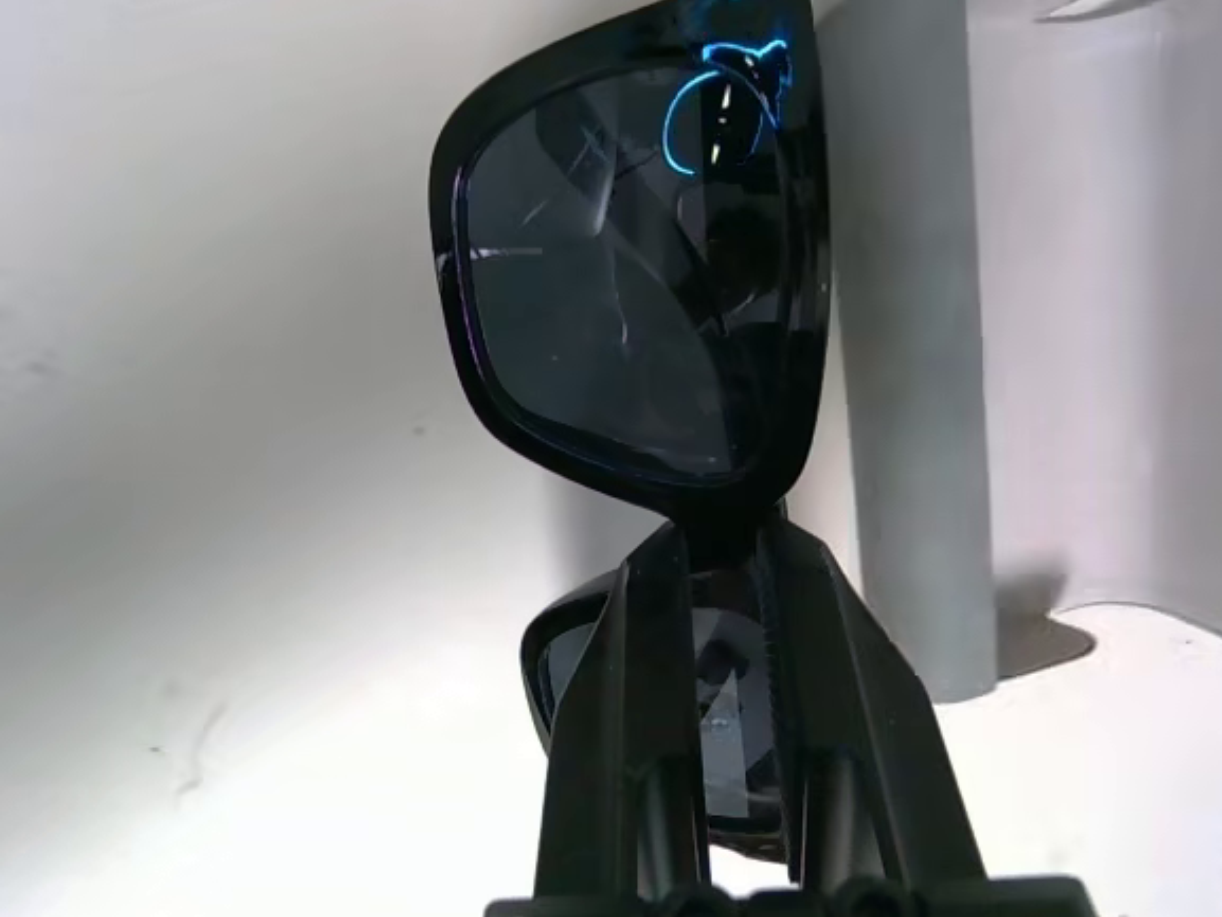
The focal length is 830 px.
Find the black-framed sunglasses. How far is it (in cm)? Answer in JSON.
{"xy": [636, 272], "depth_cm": 11.9}
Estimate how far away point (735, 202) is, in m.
0.11
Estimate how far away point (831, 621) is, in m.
0.10
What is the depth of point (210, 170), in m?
0.15
